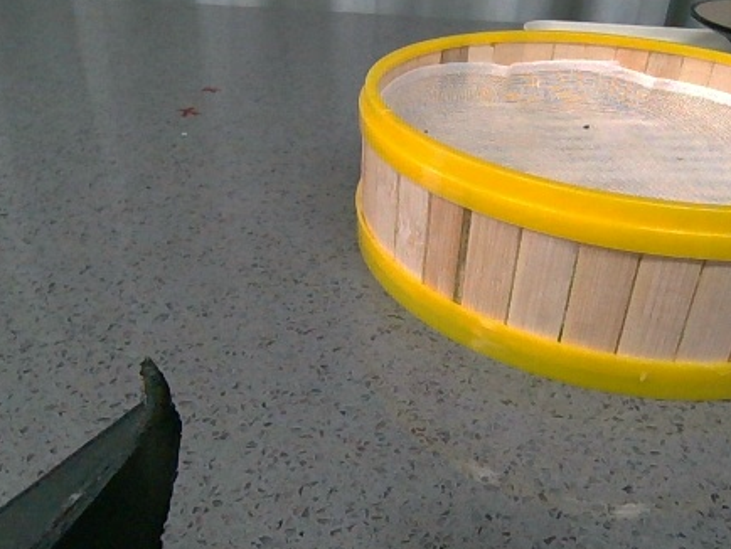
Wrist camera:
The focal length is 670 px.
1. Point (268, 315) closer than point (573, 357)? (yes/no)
no
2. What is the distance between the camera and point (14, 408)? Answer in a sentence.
From the lens, point (14, 408) is about 8.1 inches away.
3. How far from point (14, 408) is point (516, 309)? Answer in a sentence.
A straight line from point (516, 309) to point (14, 408) would be 6.2 inches long.
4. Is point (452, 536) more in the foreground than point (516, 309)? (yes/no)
yes
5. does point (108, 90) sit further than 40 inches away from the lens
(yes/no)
no
